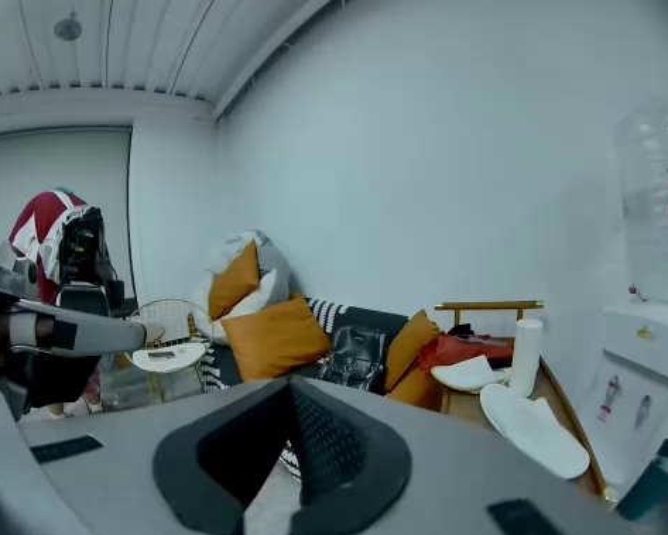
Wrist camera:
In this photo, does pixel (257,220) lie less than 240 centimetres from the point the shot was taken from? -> Yes
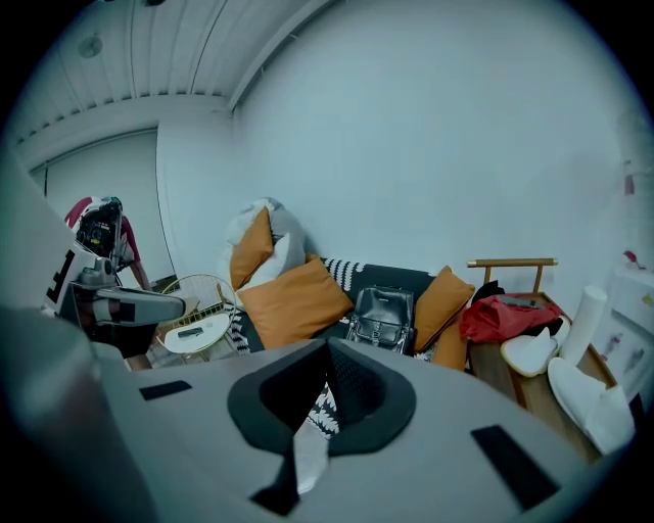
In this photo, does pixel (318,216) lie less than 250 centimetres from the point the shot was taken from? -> Yes
